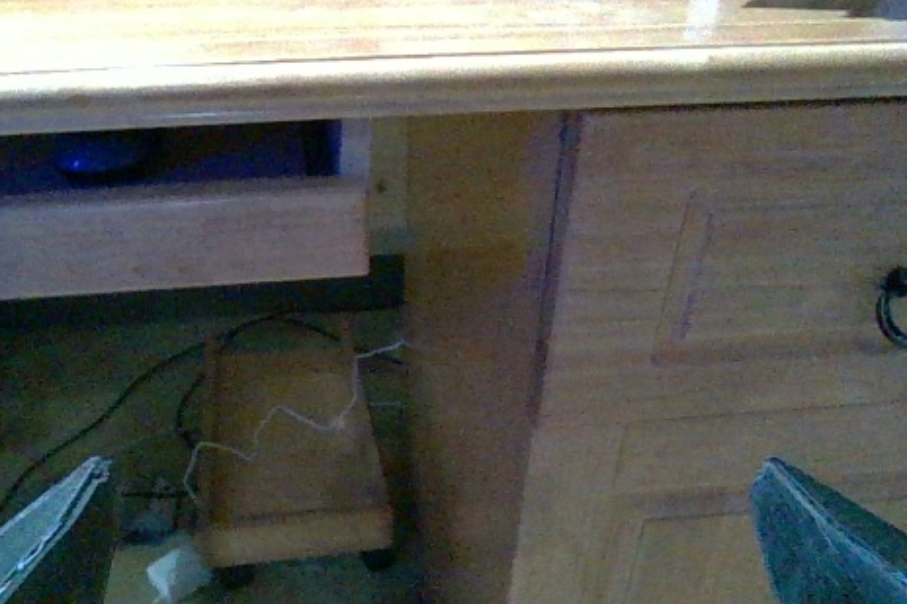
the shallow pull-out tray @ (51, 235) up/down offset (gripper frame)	Down by 8 centimeters.
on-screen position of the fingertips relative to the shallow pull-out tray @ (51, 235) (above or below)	Below.
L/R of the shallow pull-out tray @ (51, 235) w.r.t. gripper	Left.
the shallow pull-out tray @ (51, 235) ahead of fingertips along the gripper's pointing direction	26 centimeters.
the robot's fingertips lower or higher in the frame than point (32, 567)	Higher.
